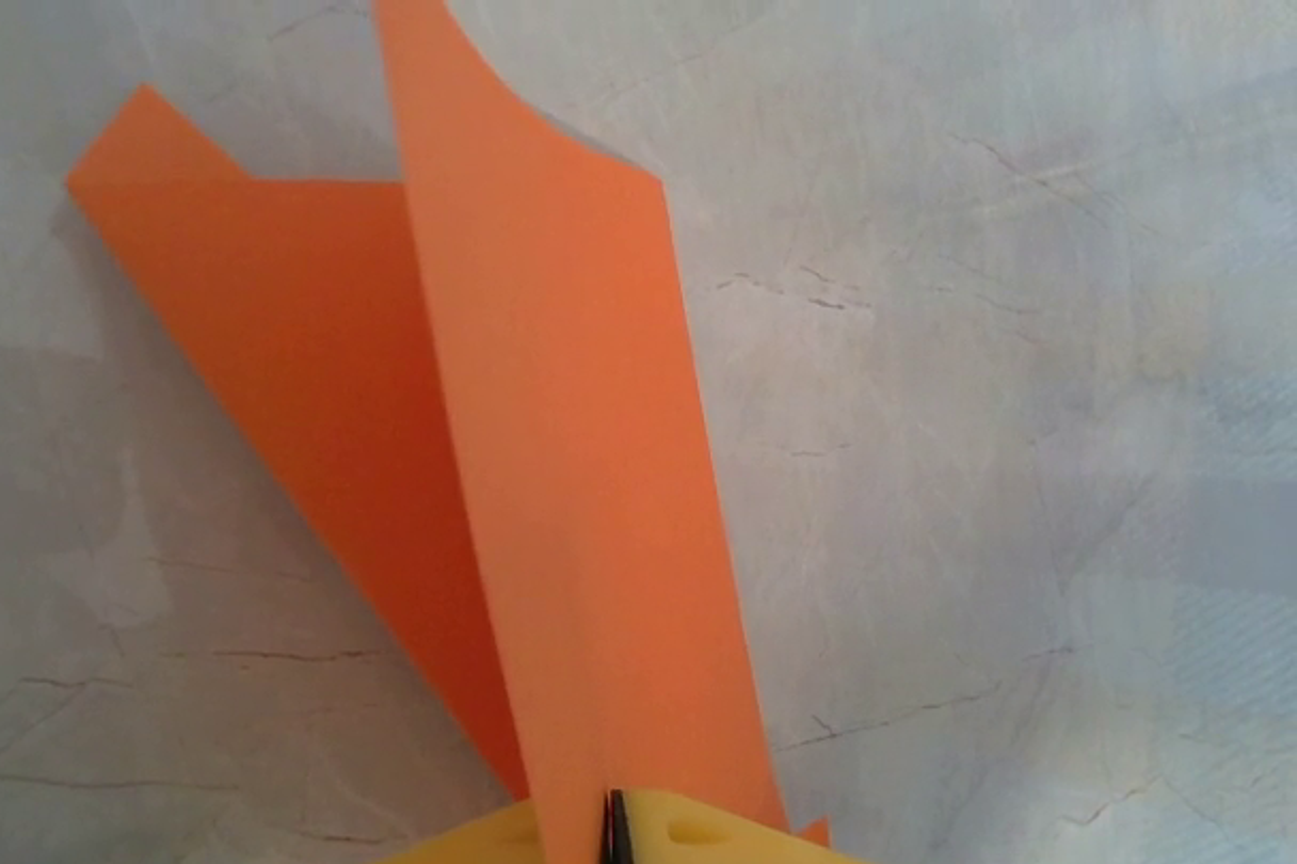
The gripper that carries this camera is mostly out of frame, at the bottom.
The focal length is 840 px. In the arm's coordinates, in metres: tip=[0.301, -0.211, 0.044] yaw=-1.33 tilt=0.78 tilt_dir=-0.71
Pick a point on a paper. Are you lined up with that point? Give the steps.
Paper: at (574, 566)
Spot straight below the gripper: (485, 770)
Gap right in the image ≈ 0.012 m
Gap up in the image ≈ 0.027 m
Image right, in the arm's axes = (cos(yaw), sin(yaw)) = (cos(-1.33), sin(-1.33)) = (0.238, -0.971)
Image up, in the arm's axes = (-sin(yaw), cos(yaw)) = (0.971, 0.238)
Move = gap right × image right + gap up × image up = 0.012 × (0.238, -0.971) + 0.027 × (0.971, 0.238) = (0.029, -0.005) m
Target = tip + move = (0.301, -0.211) + (0.029, -0.005) = (0.330, -0.216) m
Distance to move = √(0.029² + (-0.005)²) = 0.029 m
Lined up (within 0.02 m)? 0.029 ≥ 0.02, so no
